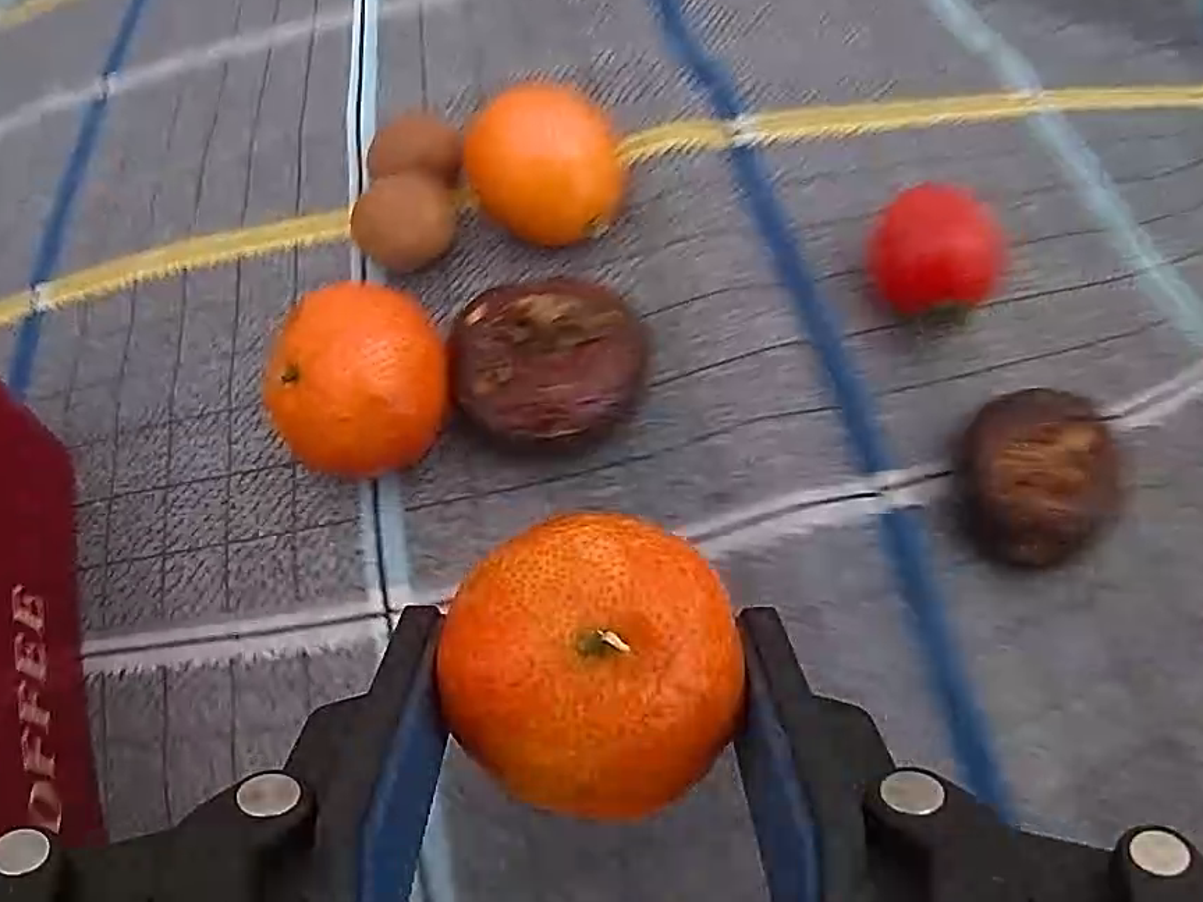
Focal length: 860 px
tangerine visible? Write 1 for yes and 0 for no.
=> 1
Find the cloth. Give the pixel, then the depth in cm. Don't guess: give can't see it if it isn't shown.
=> [1086, 721], 14.1 cm
